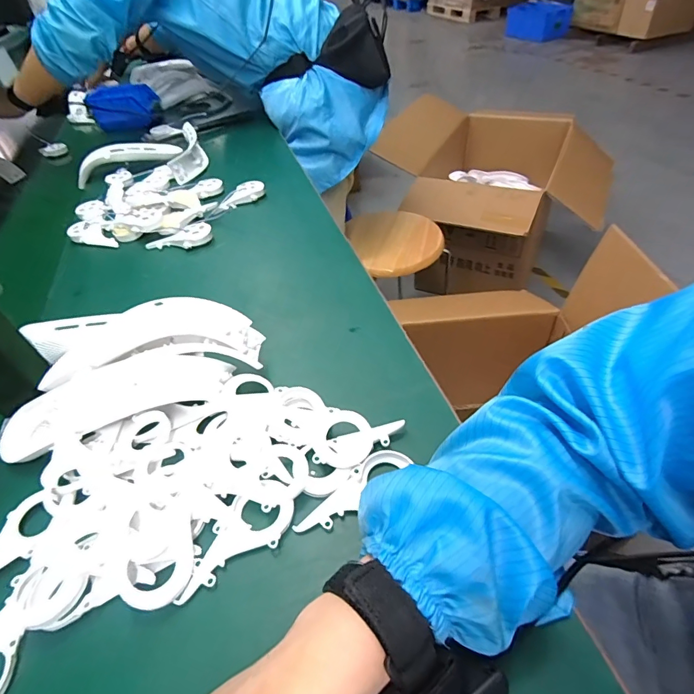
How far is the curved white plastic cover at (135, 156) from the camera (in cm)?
81.2
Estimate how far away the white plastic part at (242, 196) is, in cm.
66.7
